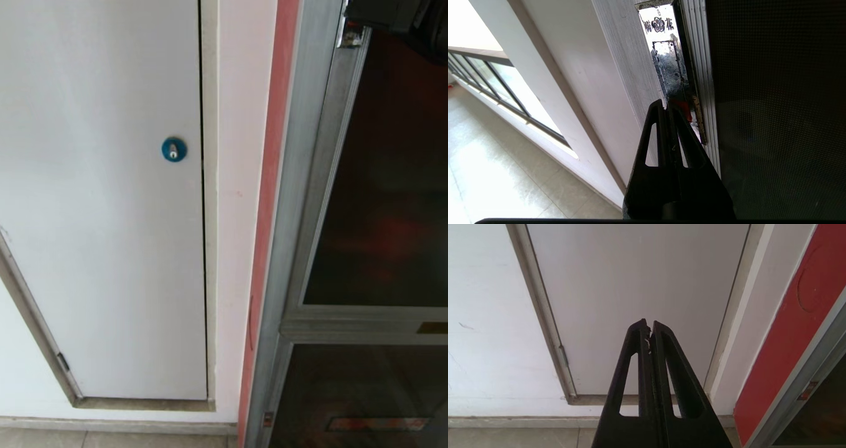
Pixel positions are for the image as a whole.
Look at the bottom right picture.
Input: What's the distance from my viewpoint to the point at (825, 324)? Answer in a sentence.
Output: Its depth is about 0.617 metres.
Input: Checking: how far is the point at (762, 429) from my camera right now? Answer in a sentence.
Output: It's about 0.925 metres away.
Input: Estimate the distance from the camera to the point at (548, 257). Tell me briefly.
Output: Looks like 0.707 metres.
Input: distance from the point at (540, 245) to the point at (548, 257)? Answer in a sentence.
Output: I'd say 0.037 metres.
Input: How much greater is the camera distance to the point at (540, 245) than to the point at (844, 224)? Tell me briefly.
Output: 0.113 metres more distance.
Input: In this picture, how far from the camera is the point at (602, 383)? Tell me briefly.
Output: 1.098 metres from the camera.
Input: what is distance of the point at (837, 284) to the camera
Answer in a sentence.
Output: It's 0.589 metres away.
